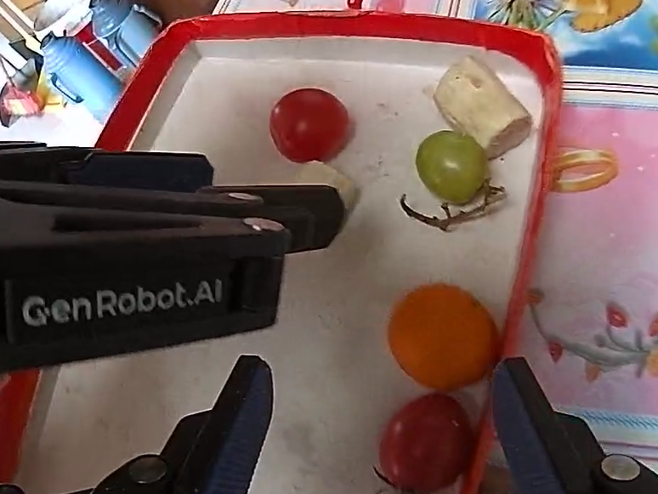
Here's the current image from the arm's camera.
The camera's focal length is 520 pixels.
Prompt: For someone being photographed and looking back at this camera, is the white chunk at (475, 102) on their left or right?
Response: left

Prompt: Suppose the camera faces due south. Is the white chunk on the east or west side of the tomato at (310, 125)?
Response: west

